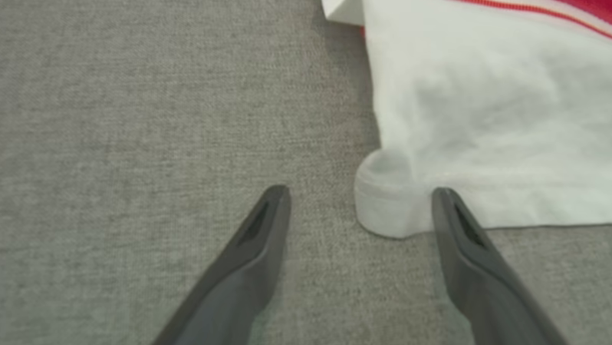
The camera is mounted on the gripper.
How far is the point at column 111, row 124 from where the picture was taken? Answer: 119 mm
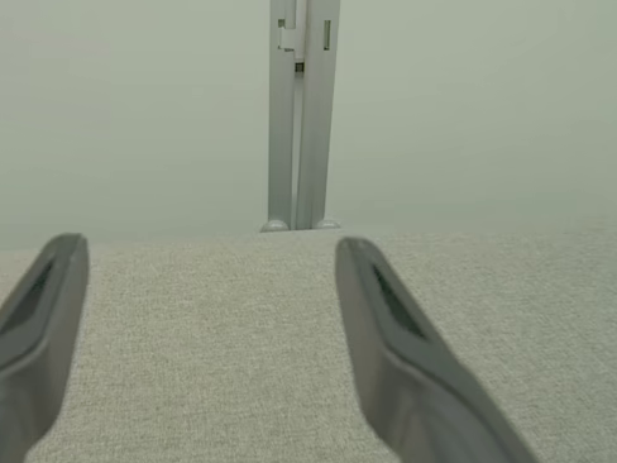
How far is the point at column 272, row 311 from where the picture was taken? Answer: 393 mm
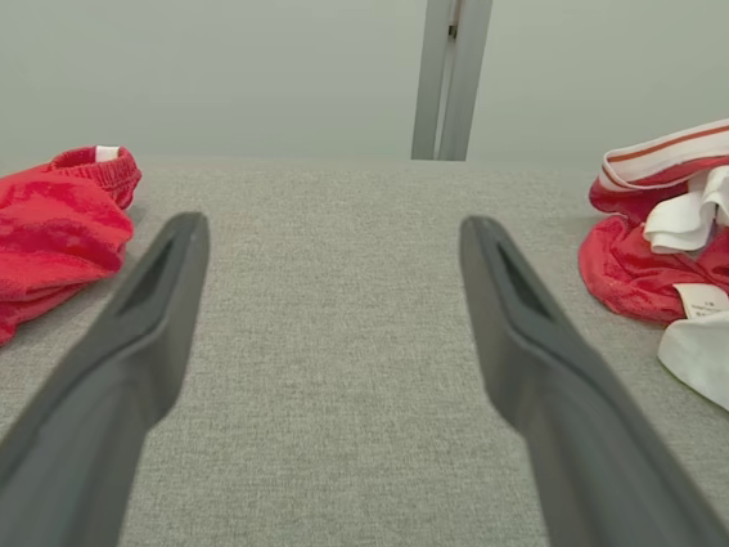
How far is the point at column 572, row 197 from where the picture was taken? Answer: 488 mm
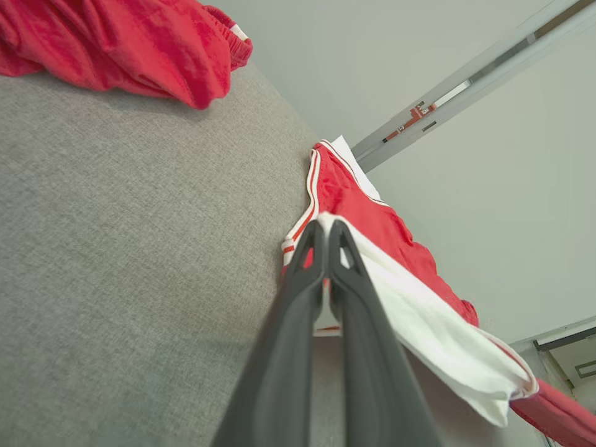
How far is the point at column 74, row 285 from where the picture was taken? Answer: 136 mm
